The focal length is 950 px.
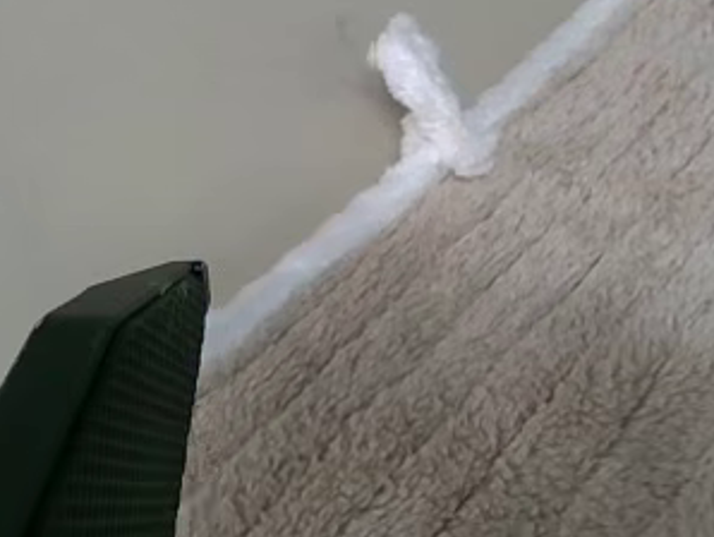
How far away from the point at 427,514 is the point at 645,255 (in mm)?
60

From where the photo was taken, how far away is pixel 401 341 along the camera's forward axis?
159 millimetres

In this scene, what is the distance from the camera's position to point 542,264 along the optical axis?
165mm

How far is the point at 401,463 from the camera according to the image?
0.476ft

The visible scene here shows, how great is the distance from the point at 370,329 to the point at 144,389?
0.08 meters

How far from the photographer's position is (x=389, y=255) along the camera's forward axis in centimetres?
17.3

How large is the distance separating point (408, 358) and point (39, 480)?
98 mm

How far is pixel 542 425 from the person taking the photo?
5.71 inches

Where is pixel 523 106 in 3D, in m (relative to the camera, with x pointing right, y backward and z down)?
(0.034, -0.194, -0.034)

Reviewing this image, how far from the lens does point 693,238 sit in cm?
16.4

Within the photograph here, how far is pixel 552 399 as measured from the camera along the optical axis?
0.15 m

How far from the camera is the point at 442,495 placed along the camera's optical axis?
141 millimetres

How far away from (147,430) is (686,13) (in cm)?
16.7

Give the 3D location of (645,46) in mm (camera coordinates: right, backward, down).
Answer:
(62, -199, -48)

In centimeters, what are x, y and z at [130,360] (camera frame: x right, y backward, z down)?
(-1.8, -7.8, 0.7)

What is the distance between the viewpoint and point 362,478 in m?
0.14
